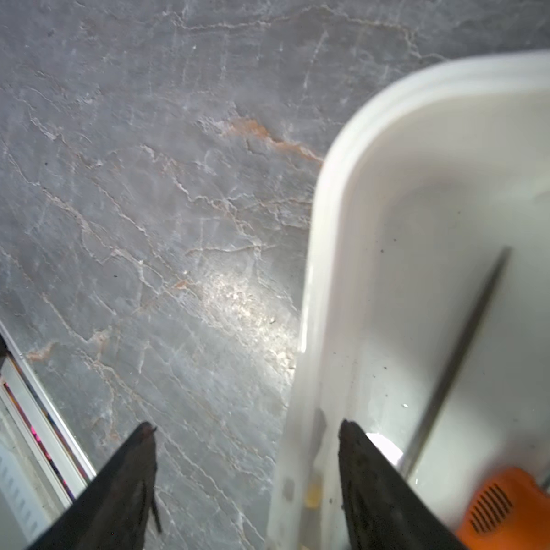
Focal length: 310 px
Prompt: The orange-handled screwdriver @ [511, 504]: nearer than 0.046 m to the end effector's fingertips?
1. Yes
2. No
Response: 2. No

